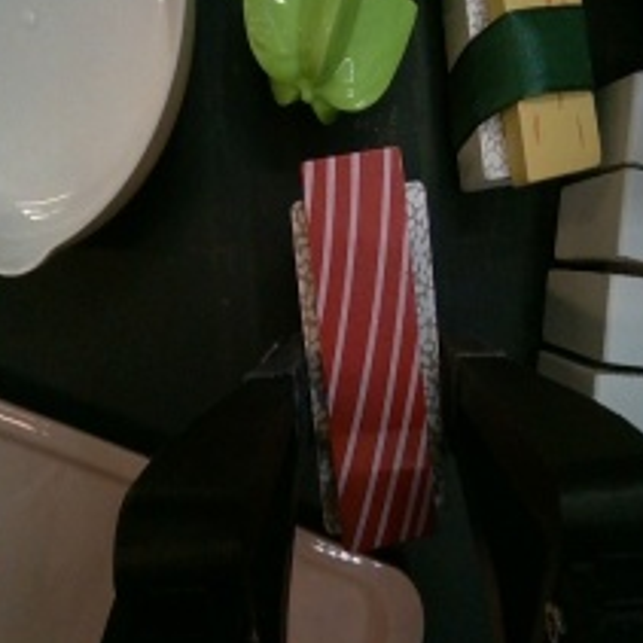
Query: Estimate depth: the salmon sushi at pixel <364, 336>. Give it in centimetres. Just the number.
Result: 11.6
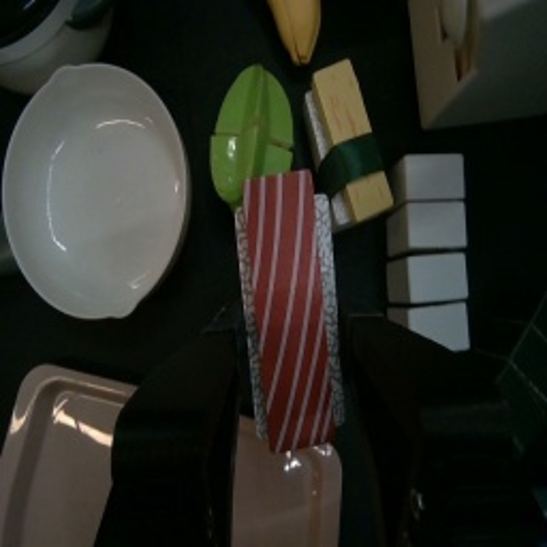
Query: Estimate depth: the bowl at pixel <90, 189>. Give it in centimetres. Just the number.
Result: 22.1
